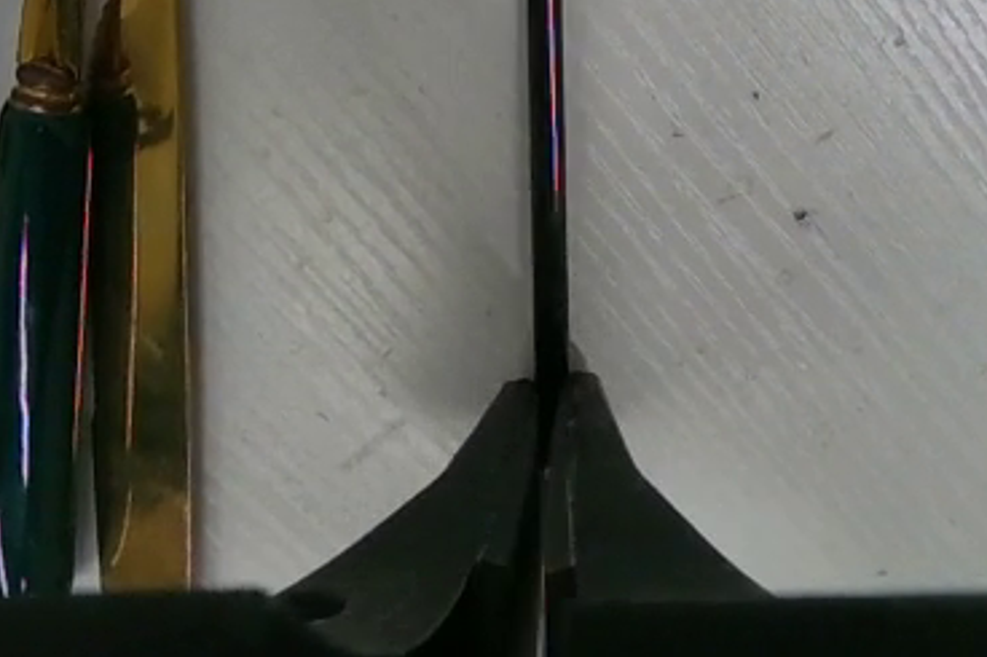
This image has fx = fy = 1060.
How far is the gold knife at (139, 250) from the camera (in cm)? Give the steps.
True span ≈ 1.3 cm
Edges: (91, 251), (185, 250)
Apparent span = √((185 - 91)² + (251 - 250)²) = 94 px
Distance = focal length × true span / apparent span = 1060 × 1.3 / 94 = 14.7 cm
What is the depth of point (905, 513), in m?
0.158
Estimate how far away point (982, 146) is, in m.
0.135
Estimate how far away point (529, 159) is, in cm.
13.6
